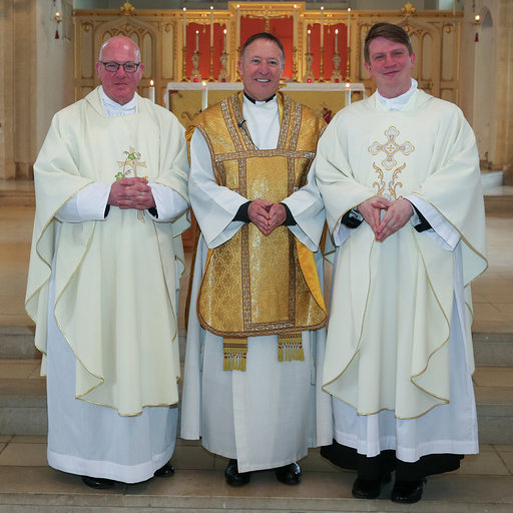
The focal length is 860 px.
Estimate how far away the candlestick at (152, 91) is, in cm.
571.3
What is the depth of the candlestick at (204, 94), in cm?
595.7
